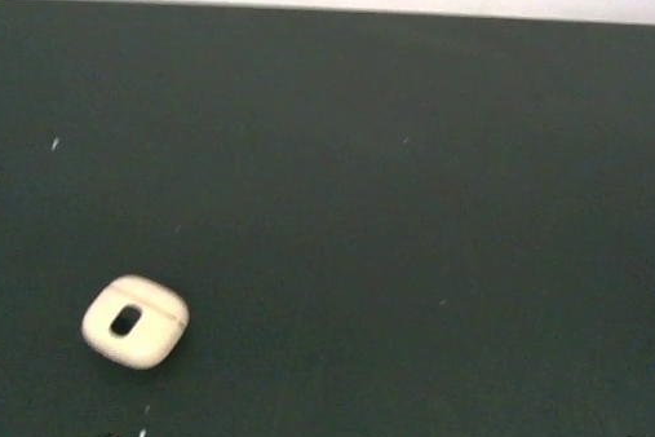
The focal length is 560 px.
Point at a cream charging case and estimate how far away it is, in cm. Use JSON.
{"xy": [136, 314], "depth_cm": 31.2}
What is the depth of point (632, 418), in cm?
34.0
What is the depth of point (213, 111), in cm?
45.7
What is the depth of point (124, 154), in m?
0.416
